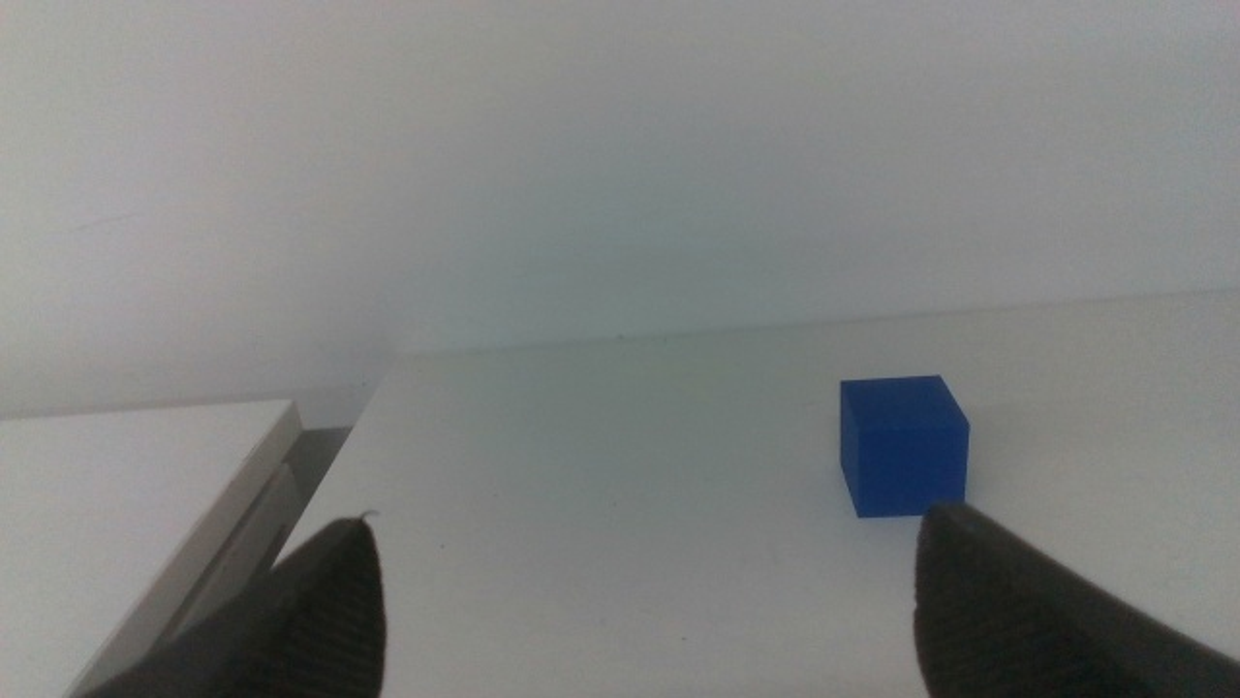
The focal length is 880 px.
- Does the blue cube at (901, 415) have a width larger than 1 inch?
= Yes.
